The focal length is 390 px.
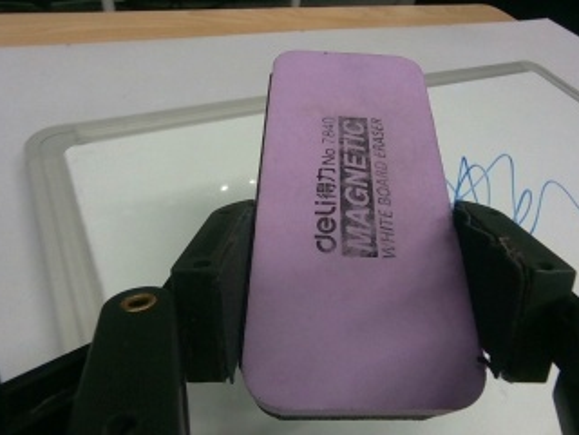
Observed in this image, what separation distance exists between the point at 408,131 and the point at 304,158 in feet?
0.10

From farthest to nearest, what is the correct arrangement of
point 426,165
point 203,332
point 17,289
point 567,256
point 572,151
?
point 572,151 → point 567,256 → point 17,289 → point 426,165 → point 203,332

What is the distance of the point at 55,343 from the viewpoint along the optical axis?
6.33 inches

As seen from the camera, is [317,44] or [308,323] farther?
[317,44]

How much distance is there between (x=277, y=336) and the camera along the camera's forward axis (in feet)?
0.25

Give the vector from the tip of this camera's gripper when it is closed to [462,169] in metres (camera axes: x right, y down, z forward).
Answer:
(0.099, -0.039, 0.146)

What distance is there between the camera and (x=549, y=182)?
0.27 m

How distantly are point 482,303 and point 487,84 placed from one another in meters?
0.34

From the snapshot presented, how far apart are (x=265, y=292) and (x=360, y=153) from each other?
42mm

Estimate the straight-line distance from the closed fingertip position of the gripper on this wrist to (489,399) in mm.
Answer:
111

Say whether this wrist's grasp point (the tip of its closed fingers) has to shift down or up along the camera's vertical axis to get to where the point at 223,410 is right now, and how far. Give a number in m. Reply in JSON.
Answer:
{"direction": "down", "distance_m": 0.064}

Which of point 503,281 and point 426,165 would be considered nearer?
point 503,281

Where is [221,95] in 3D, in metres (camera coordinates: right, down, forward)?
(-0.048, -0.088, 0.284)

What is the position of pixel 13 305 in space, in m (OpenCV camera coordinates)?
(-0.114, 0.036, 0.169)

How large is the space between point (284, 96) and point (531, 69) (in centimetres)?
38.9

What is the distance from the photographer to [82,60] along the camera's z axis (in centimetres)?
28.7

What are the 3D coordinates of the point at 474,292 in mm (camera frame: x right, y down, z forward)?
(39, 16, 80)

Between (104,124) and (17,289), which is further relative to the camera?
(104,124)

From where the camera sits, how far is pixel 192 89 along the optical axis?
283 millimetres

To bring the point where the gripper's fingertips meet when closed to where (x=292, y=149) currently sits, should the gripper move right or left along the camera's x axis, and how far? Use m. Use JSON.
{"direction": "left", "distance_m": 0.017}

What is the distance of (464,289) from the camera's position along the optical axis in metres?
0.08

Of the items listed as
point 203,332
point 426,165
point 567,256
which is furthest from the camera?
point 567,256

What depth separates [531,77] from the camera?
373mm

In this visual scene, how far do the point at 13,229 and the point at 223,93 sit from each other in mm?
157

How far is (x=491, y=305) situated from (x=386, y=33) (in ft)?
1.30

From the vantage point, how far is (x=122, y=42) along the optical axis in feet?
1.02

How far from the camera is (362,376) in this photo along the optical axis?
2.90 inches
